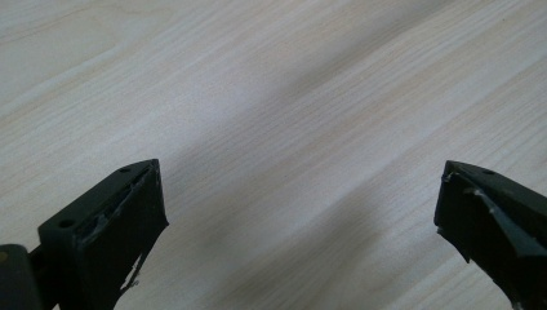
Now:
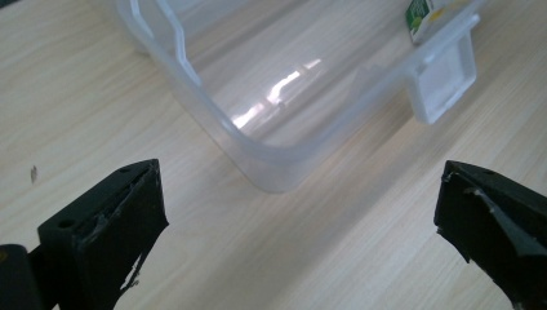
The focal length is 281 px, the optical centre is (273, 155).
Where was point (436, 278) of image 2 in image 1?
[519, 132]
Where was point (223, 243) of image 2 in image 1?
[182, 32]
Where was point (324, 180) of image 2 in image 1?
out of view
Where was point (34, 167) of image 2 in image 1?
out of view
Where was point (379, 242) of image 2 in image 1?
[433, 68]
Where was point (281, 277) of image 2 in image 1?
[265, 91]
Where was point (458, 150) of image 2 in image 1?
out of view
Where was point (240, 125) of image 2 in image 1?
out of view
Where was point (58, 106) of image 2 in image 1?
out of view
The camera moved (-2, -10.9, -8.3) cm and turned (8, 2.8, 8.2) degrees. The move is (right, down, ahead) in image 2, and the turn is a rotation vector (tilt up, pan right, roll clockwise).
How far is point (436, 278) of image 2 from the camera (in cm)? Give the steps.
In image 1: (519, 132)
Lens distortion: small
With the camera's turn undone = (519, 132) rotated by (-8, -2.8, -8.2) degrees = (491, 139)
Disparity in y = 139 − 278 = -139 px
Pixels from centre = 139 − 155 = -16 px
Depth = (focal length × move down − pixels from centre × move ahead) / disparity = (281 × (-10.9) − (-16) × (-8.3)) / (-139) = (-3062.9 − 132.8) / (-139) = -3195.7 / (-139) = 23.0 cm
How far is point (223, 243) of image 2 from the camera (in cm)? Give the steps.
In image 1: (182, 32)
Lens distortion: small
With the camera's turn undone = (182, 32) rotated by (-8, -2.8, -8.2) degrees = (158, 89)
Disparity in y = 89 − 243 = -154 px
Pixels from centre = 89 − 155 = -66 px
Depth = (focal length × move down − pixels from centre × move ahead) / disparity = (281 × (-10.9) − (-66) × (-8.3)) / (-154) = (-3062.9 − 547.8) / (-154) = -3610.7 / (-154) = 23.4 cm
